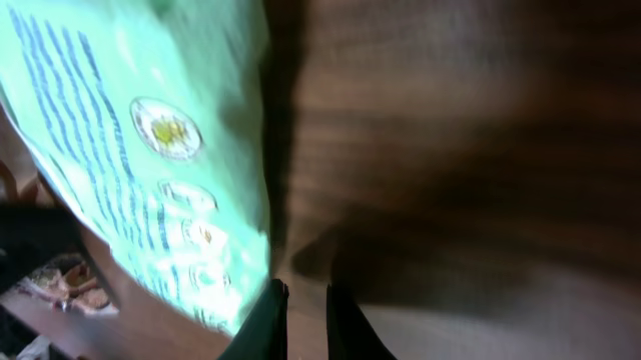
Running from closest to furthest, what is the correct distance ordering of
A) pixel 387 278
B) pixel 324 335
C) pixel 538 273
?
pixel 538 273 < pixel 387 278 < pixel 324 335

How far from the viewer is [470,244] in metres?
0.07

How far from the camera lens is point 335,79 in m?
0.07

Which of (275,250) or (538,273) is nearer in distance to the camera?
(538,273)

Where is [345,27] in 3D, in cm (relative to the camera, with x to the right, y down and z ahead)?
(0.5, -2.8, 6.0)

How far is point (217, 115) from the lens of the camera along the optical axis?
0.211 ft

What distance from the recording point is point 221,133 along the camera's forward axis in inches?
2.62

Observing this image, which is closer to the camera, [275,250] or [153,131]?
[153,131]

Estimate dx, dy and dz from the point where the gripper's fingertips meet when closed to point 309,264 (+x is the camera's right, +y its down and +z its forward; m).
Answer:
(-0.002, -0.009, 0.003)

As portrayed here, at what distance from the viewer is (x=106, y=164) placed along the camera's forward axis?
0.08 meters

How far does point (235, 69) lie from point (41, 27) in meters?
0.04

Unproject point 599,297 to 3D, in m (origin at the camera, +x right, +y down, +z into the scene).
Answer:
(0.053, 0.022, 0.060)

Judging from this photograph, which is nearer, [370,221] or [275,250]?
[370,221]

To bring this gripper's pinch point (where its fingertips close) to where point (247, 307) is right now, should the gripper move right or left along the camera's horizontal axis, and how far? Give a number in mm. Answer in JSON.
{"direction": "left", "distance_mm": 21}

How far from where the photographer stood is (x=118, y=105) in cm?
6.8

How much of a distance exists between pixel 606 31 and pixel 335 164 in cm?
5.0

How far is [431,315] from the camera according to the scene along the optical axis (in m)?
0.08

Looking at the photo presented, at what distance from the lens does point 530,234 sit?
0.06 m

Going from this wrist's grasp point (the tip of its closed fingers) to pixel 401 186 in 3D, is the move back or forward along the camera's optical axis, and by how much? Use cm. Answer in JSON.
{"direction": "back", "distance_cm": 2.5}

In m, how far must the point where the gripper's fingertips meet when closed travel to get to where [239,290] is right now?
0.02

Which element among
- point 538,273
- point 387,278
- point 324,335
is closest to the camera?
point 538,273

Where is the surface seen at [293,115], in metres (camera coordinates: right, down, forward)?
(-0.005, -0.014, 0.075)

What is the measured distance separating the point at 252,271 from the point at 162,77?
0.06 metres

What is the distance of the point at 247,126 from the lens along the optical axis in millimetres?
69

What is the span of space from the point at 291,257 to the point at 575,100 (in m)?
0.08

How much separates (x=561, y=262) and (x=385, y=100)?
4.5 cm
